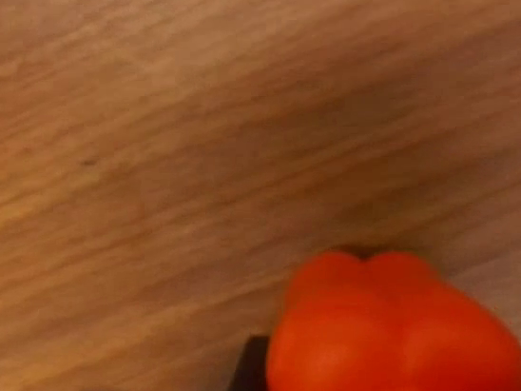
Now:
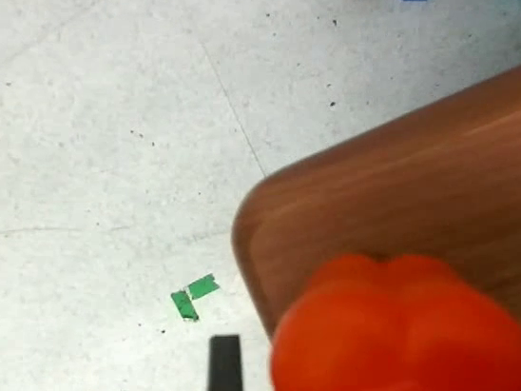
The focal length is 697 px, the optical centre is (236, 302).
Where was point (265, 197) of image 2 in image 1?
out of view
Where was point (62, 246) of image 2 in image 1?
out of view
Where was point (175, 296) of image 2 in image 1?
hidden
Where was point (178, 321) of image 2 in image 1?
hidden
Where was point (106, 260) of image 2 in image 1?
out of view
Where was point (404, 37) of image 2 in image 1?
out of view
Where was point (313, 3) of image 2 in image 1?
out of view
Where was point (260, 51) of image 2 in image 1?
out of view
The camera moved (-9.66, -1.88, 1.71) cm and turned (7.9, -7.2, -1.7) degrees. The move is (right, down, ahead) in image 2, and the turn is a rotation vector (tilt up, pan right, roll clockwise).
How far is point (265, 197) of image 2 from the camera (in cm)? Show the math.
In image 1: out of view, so can't triangulate
Depth ~ 17.9 cm
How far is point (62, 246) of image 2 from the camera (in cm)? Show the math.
In image 1: out of view, so can't triangulate
Depth ~ 99.9 cm
